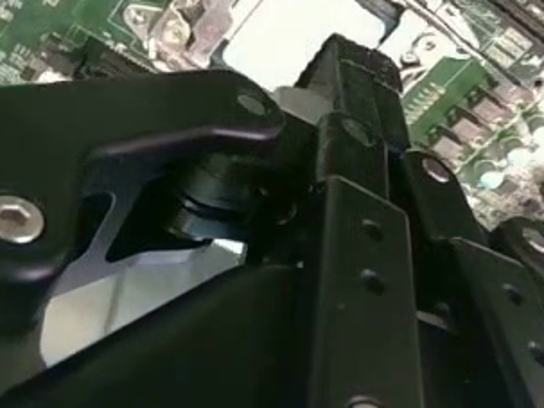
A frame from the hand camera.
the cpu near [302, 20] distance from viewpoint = 23 cm
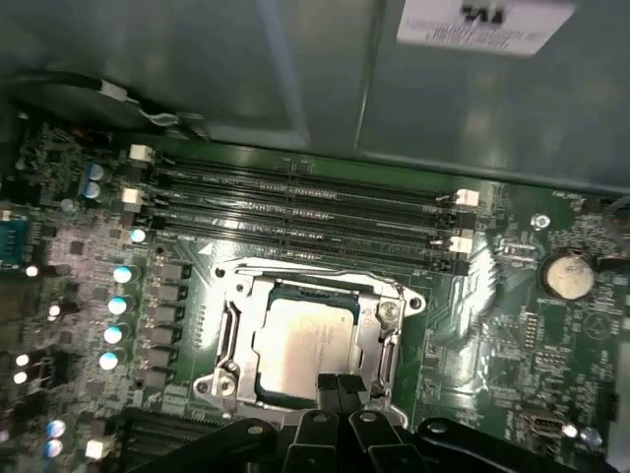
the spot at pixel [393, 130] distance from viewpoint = 15 cm
